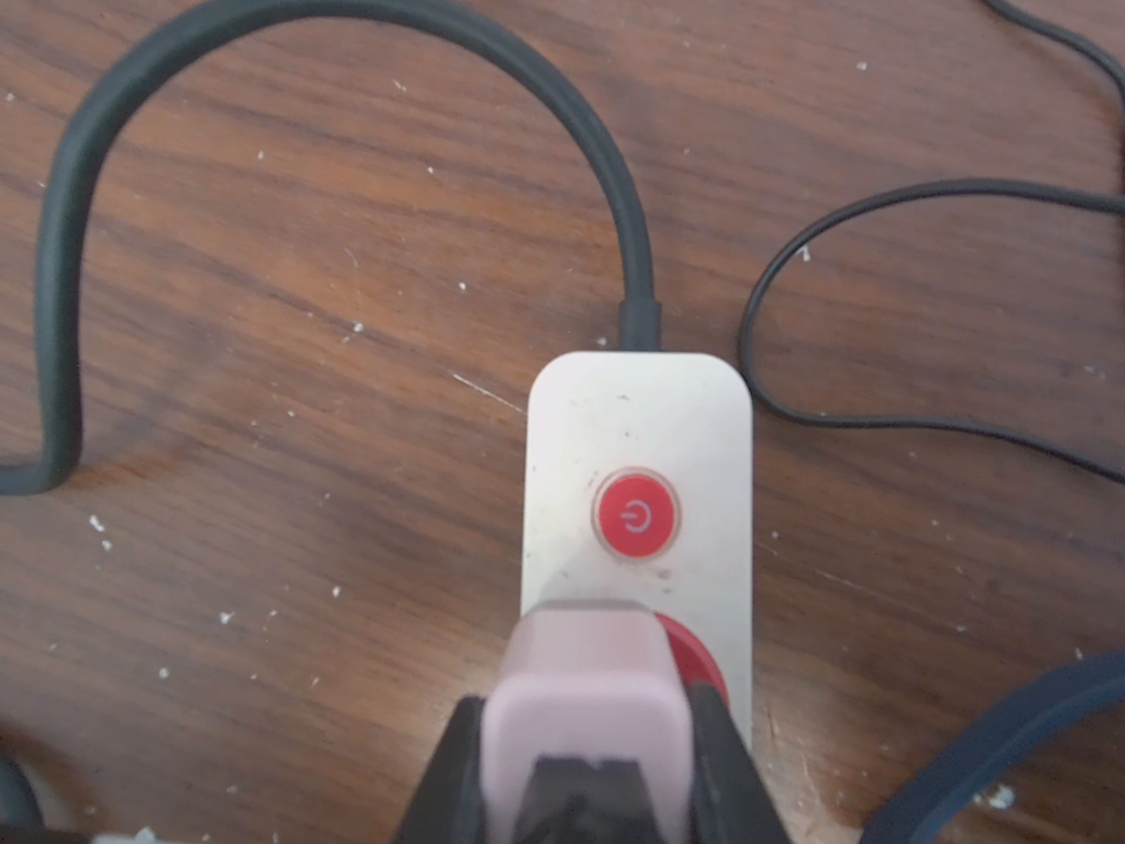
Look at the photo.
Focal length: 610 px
> Determine whether the red power button at x=638, y=503 is narrower than 1 in. True or false?
True.
